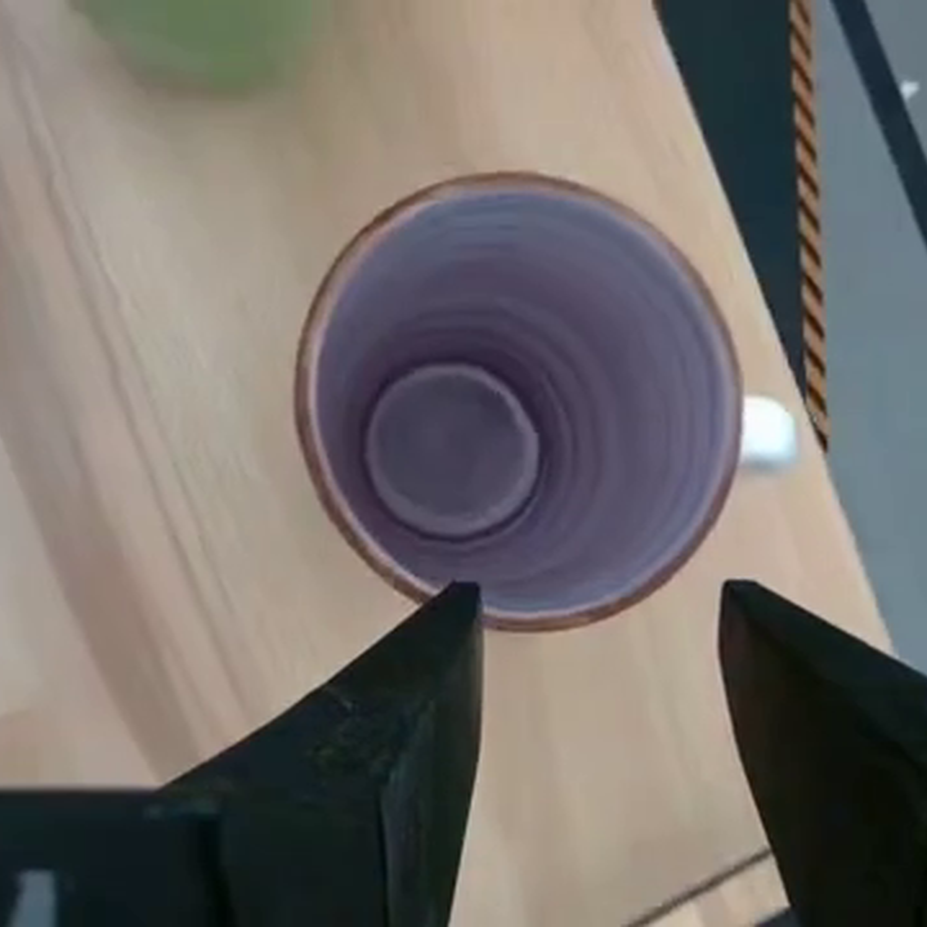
If the gripper ignored the item closer to the image's top edge, which of the green mug near (204, 42) or the brown-rimmed purple mug near (529, 421) would it pick? Answer: The brown-rimmed purple mug.
Which side of the gripper, from the camera's view, would a correct description put the green mug near (204, 42) on, right or left? Answer: Left.
Measuring sideways from the green mug near (204, 42), which edge of the frame, right or left, could a ruler reach in the shortest distance? Answer: Left.
Taking image rows numbered from the bottom, is the row of the brown-rimmed purple mug near (529, 421) minus the row of the green mug near (204, 42) positive or negative? Answer: Negative.
